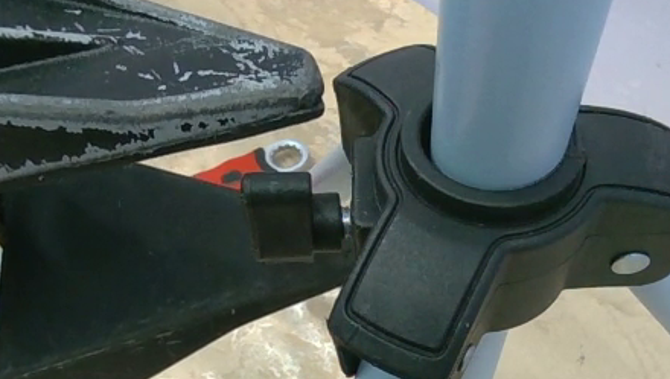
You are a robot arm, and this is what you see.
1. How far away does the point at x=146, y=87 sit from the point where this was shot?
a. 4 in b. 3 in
a. 4 in
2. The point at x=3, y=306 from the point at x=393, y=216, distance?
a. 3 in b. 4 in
b. 4 in
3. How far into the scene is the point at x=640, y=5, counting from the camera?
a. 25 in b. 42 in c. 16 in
c. 16 in
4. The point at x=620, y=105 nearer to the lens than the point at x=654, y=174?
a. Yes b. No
b. No
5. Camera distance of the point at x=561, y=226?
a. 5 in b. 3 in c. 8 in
b. 3 in
